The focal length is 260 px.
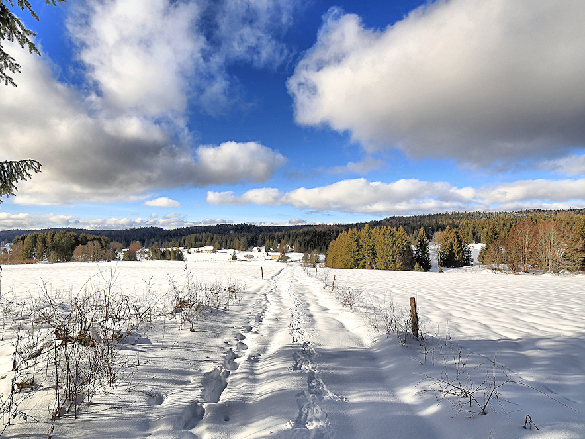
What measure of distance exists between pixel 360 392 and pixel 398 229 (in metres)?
50.4

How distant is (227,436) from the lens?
98.1 inches

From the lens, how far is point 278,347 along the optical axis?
5145mm

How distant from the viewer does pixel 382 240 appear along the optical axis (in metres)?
47.4

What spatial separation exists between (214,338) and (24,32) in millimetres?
5801

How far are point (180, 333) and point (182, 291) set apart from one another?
14.2 ft

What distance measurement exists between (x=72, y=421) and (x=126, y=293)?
9238 mm

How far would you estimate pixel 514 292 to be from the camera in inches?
591

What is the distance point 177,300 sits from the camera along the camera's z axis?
7.43 m

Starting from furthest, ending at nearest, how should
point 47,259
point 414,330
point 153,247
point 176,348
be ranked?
point 153,247
point 47,259
point 414,330
point 176,348

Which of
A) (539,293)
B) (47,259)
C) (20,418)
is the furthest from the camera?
(47,259)

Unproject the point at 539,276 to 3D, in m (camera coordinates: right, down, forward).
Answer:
(23.30, 5.55, 29.06)

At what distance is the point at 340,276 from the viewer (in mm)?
25883

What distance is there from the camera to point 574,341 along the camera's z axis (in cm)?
574

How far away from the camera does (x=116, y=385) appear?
302cm

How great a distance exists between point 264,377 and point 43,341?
3.66 meters

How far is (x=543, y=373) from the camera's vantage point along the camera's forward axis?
13.8ft

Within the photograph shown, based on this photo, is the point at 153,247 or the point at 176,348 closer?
the point at 176,348

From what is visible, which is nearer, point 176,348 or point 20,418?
point 20,418

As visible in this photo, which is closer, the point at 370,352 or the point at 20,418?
the point at 20,418

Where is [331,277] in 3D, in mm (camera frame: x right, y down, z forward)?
(3138, 5256, 24364)

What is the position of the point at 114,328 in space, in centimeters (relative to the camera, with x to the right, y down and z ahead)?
(-353, 214, 471)

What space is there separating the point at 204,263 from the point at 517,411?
2032 inches
